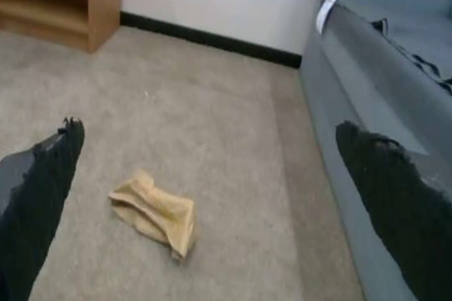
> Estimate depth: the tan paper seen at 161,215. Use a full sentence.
The depth of the tan paper seen at 161,215 is 58.2 cm.
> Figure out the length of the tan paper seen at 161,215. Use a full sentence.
Physically, the tan paper seen at 161,215 is about 16.6 cm in length.
